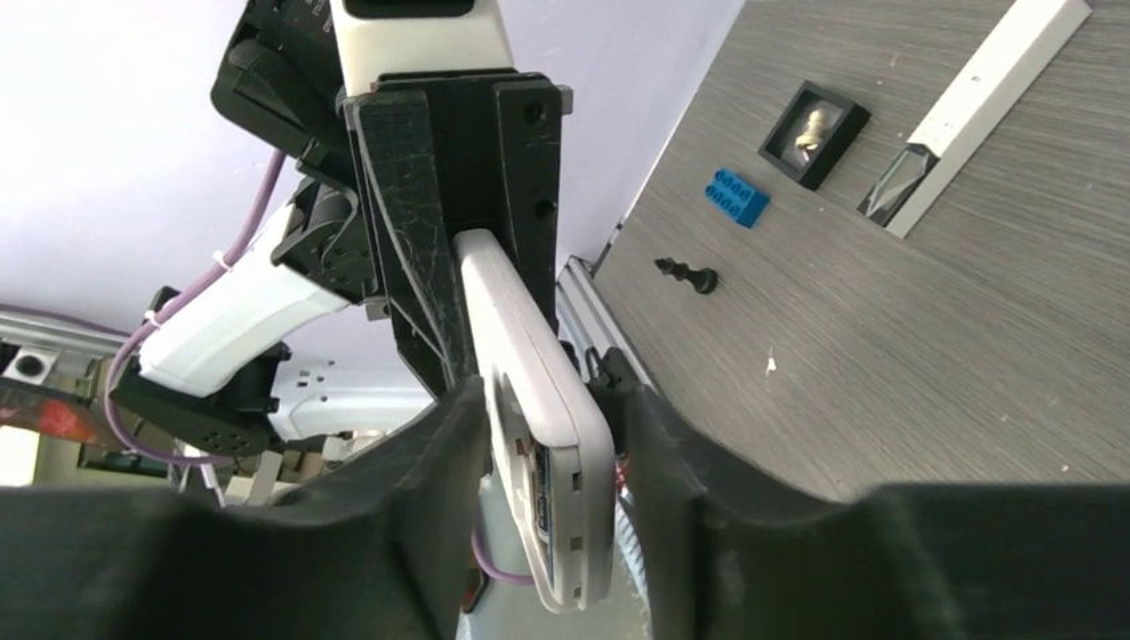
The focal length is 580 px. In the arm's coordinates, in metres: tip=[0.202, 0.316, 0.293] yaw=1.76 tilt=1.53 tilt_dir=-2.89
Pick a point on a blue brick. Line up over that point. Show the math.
Blue brick: pixel (732, 194)
Spot straight below the gripper: (1065, 539)
Offset right in the image ≈ -0.112 m
Offset up in the image ≈ 0.321 m
Image right, in the arm's axes = (cos(yaw), sin(yaw)) = (cos(1.76), sin(1.76)) = (-0.188, 0.982)
Image up, in the arm's axes = (-sin(yaw), cos(yaw)) = (-0.982, -0.188)
Move = offset right * image right + offset up * image up = -0.112 * (-0.188, 0.982) + 0.321 * (-0.982, -0.188) = (-0.294, -0.170) m
Goal = tip + move = (0.202, 0.316) + (-0.294, -0.170) = (-0.092, 0.146) m
Distance to move = sqrt((-0.294)^2 + (-0.170)^2) = 0.340 m
Lined up before the move (within 0.02 m)? 0.340 >= 0.02, so no
